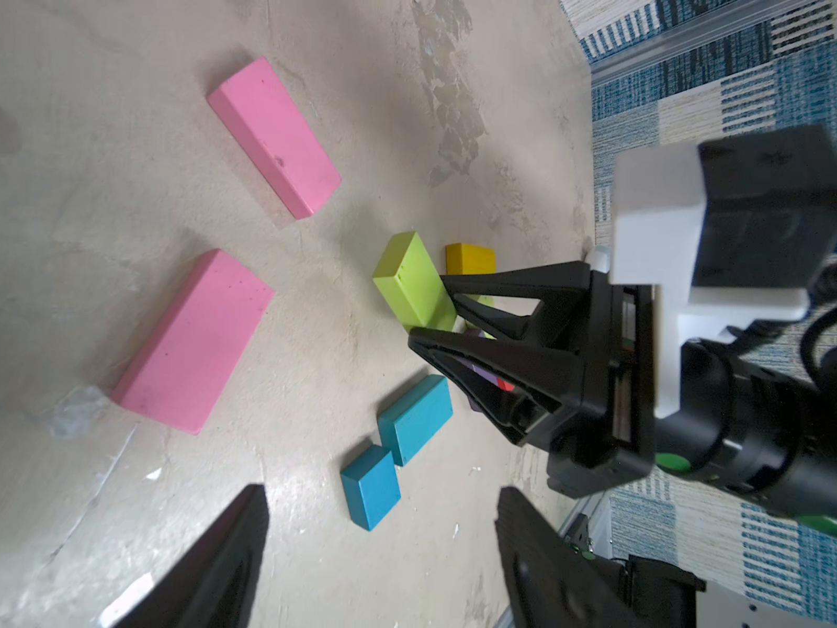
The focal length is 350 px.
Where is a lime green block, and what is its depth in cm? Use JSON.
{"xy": [407, 280], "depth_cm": 17.5}
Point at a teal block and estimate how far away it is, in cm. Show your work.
Location: (418, 415)
Edges: (401, 398), (433, 436)
Size in pixels = √((433 - 401)² + (436 - 398)²) = 50 px
Real size ≈ 3.3 cm
Depth = focal length · real size / size in pixels = 350 · 3.3 / 50 = 23.1 cm
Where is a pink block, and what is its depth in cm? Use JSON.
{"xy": [173, 382], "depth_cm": 11.8}
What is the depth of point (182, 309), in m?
0.12
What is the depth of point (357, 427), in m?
0.20
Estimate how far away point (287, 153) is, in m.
0.15
